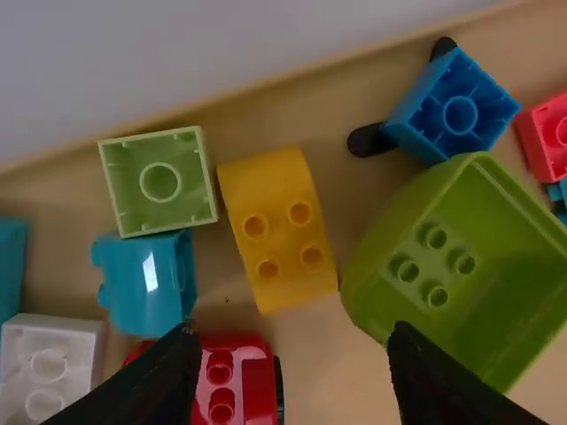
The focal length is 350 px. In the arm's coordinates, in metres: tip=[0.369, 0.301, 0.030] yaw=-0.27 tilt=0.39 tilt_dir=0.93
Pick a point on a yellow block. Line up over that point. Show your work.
Yellow block: pixel (282, 229)
Spot straight below the gripper: (279, 301)
Error right in the image ≈ 0.001 m
Error up in the image ≈ 0.026 m
Image right, in the arm's axes = (cos(yaw), sin(yaw)) = (cos(-0.27), sin(-0.27)) = (0.964, -0.267)
Image up, in the arm's axes = (-sin(yaw), cos(yaw)) = (0.267, 0.964)
Move = error right × image right + error up × image up = 0.001 × (0.964, -0.267) + 0.026 × (0.267, 0.964) = (0.008, 0.025) m
Goal = tip + move = (0.369, 0.301) + (0.008, 0.025) = (0.377, 0.326) m
Length of the move = √(0.008² + 0.025²) = 0.026 m
Lined up before the move (within 0.02 m)? 0.026 ≥ 0.02, so no
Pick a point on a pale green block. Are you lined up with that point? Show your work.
Pale green block: pixel (159, 181)
Spot straight below the gripper: (279, 301)
Error right in the image ≈ -0.041 m
Error up in the image ≈ 0.044 m
Image right, in the arm's axes = (cos(yaw), sin(yaw)) = (cos(-0.27), sin(-0.27)) = (0.964, -0.267)
Image up, in the arm's axes = (-sin(yaw), cos(yaw)) = (0.267, 0.964)
Move = error right × image right + error up × image up = -0.041 × (0.964, -0.267) + 0.044 × (0.267, 0.964) = (-0.028, 0.053) m
Goal = tip + move = (0.369, 0.301) + (-0.028, 0.053) = (0.341, 0.354) m
Length of the move = √((-0.028)² + 0.053²) = 0.060 m
Lined up (within 0.02 m)? 0.060 ≥ 0.02, so no
